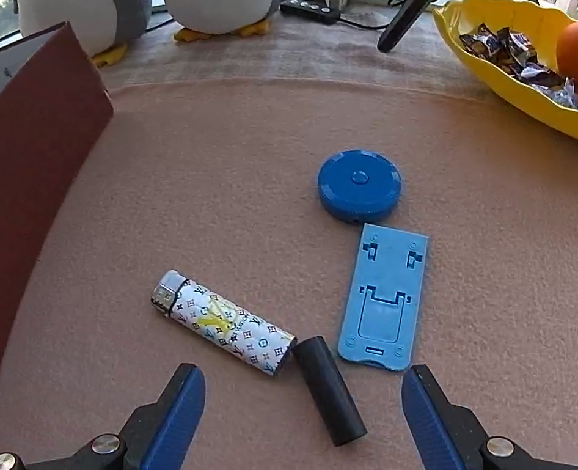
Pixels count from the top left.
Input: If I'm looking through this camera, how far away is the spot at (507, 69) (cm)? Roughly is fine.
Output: Depth: 26 cm.
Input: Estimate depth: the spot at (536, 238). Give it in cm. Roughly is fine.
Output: 20 cm.
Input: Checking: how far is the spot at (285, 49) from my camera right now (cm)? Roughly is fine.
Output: Depth: 33 cm.
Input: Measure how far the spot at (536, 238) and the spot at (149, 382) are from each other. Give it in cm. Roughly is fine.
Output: 24 cm
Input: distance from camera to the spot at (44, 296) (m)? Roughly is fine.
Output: Approximately 0.21 m.
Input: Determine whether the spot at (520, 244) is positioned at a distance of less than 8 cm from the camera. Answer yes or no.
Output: No
